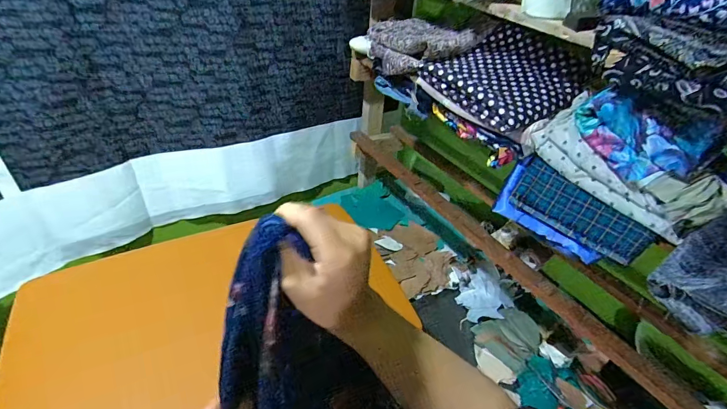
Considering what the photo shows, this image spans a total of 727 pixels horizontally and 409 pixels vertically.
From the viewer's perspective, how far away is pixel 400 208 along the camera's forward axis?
129.9 centimetres

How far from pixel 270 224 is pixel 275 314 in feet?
0.26

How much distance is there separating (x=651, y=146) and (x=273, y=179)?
3.210 ft

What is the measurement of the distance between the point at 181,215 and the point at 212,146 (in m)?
0.23

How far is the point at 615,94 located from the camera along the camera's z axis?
0.51 metres

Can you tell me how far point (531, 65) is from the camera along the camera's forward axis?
0.72 m

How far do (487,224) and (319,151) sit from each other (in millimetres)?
613

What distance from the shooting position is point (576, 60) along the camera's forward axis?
0.67 metres

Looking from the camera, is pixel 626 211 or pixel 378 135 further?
pixel 378 135

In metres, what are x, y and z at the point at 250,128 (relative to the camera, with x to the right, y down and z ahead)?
(-0.318, -0.215, 1.072)

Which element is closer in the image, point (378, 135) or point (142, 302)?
point (142, 302)

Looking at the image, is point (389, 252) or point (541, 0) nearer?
point (541, 0)

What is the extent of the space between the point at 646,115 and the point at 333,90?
820 mm

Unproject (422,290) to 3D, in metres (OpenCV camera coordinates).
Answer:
(0.165, 0.235, 1.034)

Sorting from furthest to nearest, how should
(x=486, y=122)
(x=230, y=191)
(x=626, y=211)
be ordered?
(x=230, y=191), (x=486, y=122), (x=626, y=211)

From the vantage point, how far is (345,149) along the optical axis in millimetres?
1320

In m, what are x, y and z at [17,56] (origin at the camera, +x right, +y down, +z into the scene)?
(-0.638, -0.274, 0.711)

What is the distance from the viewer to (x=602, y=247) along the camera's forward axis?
1.884 feet

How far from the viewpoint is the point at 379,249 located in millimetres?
1161

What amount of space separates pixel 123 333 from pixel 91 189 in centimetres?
36.9

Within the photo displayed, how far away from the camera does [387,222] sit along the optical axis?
1.25m

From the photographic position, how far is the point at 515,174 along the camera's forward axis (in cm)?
66.7

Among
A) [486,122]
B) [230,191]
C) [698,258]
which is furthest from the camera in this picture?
[230,191]
